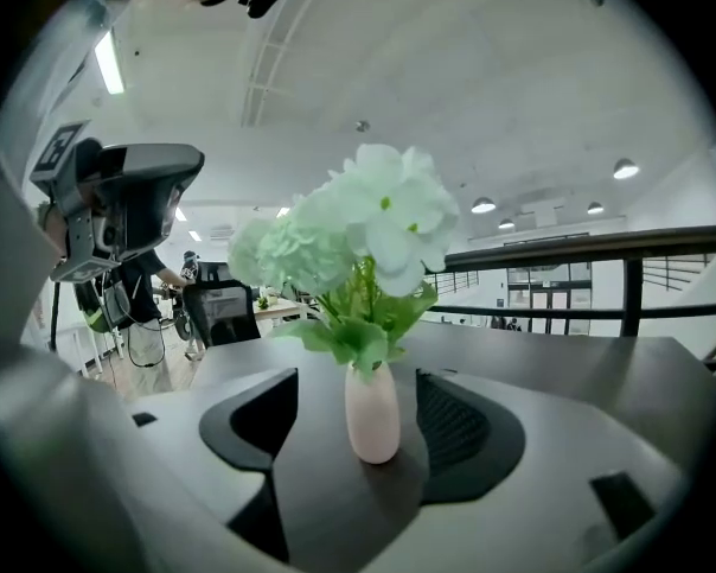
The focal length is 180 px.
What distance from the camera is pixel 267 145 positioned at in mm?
2101

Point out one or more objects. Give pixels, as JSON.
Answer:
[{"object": "flowers", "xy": [360, 216]}, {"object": "stems", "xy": [370, 294]}, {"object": "vase", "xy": [372, 420]}]

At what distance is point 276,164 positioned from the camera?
2.26 meters

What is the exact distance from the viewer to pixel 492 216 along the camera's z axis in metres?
5.41

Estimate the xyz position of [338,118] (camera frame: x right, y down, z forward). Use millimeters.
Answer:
(-308, -2723, 2234)

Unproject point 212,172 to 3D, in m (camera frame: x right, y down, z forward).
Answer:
(-2.000, -1.565, 1.793)

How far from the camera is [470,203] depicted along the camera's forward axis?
16.151ft

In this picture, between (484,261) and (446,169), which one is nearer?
(484,261)

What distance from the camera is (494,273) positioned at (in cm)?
649.6

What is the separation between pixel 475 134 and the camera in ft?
7.82

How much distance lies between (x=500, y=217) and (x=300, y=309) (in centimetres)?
736.0

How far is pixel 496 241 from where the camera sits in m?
6.25

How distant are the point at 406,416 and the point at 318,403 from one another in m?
0.16

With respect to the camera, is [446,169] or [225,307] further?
[446,169]

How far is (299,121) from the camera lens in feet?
7.20

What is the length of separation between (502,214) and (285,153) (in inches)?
268.70

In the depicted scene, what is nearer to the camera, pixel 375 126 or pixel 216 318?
pixel 216 318

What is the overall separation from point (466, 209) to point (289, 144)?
5671 millimetres
